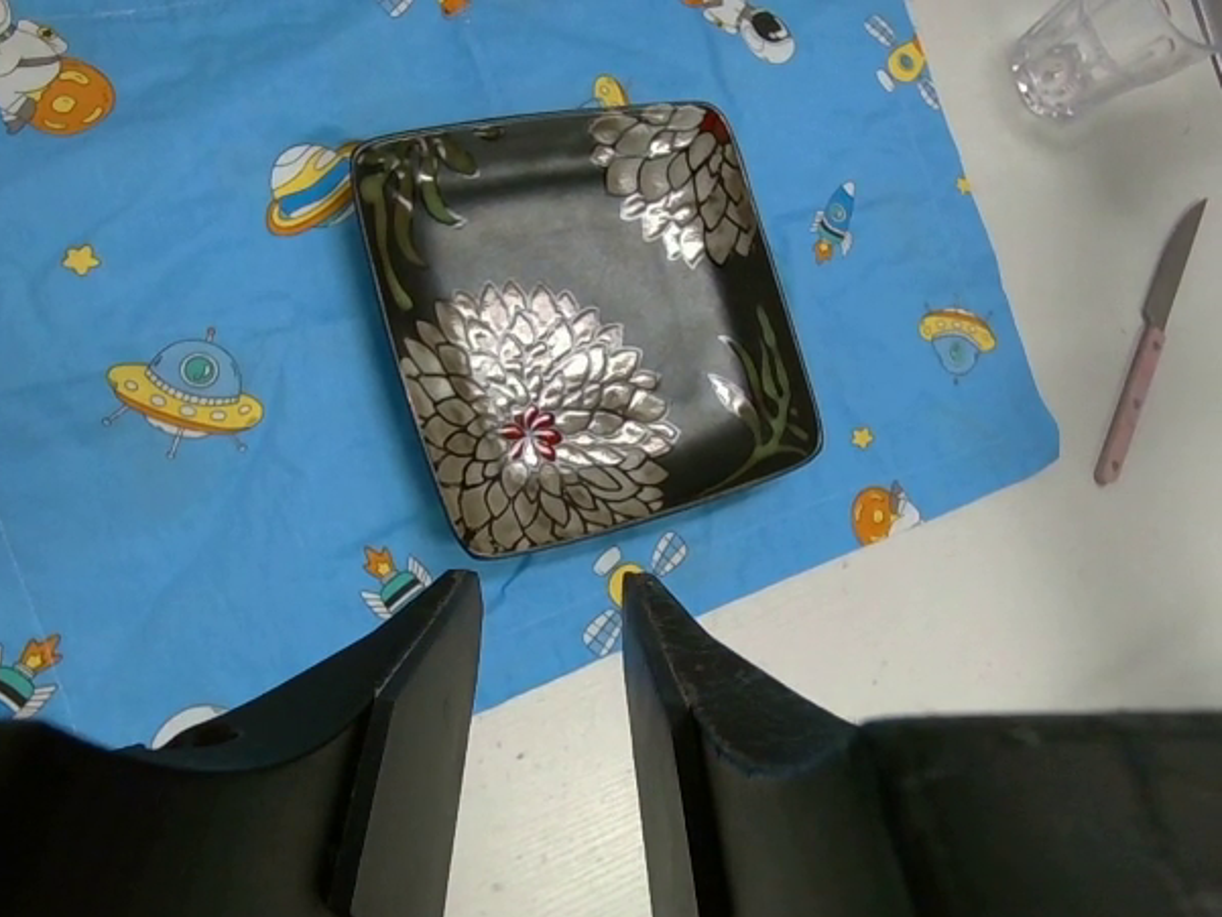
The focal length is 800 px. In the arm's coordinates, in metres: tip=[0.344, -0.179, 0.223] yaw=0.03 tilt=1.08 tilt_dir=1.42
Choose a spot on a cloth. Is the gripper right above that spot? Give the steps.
Cloth: at (139, 570)
Going straight down, the gripper lands at: (413, 613)
Offset right in the image ≈ -0.108 m
Offset up in the image ≈ 0.016 m
Image right, in the arm's axes = (cos(yaw), sin(yaw)) = (cos(0.03), sin(0.03)) = (1.000, 0.030)
Image up, in the arm's axes = (-sin(yaw), cos(yaw)) = (-0.030, 1.000)
Move = offset right × image right + offset up × image up = -0.108 × (1.000, 0.030) + 0.016 × (-0.030, 1.000) = (-0.108, 0.013) m
Goal = tip + move = (0.344, -0.179) + (-0.108, 0.013) = (0.236, -0.166) m
Distance to move = √((-0.108)² + 0.013²) = 0.109 m
Lined up (within 0.02 m)? 0.109 ≥ 0.02, so no
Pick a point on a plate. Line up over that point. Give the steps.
Plate: at (586, 314)
Going straight down, the gripper lands at: (413, 613)
Offset right in the image ≈ 0.076 m
Offset up in the image ≈ 0.141 m
Image right, in the arm's axes = (cos(yaw), sin(yaw)) = (cos(0.03), sin(0.03)) = (1.000, 0.030)
Image up, in the arm's axes = (-sin(yaw), cos(yaw)) = (-0.030, 1.000)
Move = offset right × image right + offset up × image up = 0.076 × (1.000, 0.030) + 0.141 × (-0.030, 1.000) = (0.072, 0.143) m
Goal = tip + move = (0.344, -0.179) + (0.072, 0.143) = (0.416, -0.036) m
Distance to move = √(0.072² + 0.143²) = 0.160 m
Lined up already (within 0.02 m)? 0.160 ≥ 0.02, so no
